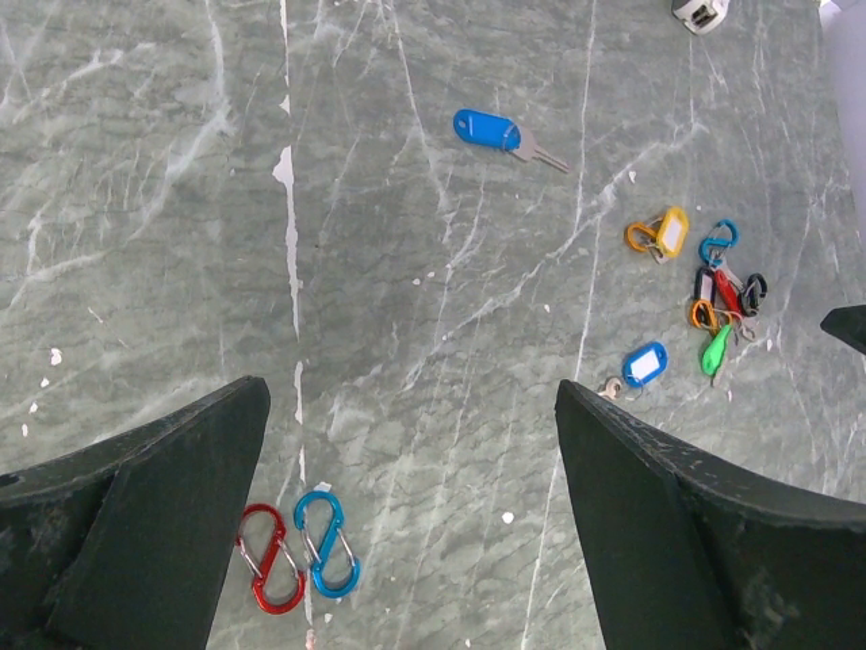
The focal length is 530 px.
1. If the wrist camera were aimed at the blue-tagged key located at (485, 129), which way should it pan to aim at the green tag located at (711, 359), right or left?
right
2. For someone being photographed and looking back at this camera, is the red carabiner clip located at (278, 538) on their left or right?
right
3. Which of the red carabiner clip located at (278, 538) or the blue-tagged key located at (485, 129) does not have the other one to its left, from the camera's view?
the red carabiner clip
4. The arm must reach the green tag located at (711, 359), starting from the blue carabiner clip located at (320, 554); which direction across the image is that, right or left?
right
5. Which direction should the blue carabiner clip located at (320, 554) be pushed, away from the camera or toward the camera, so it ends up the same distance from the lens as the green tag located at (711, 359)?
away from the camera
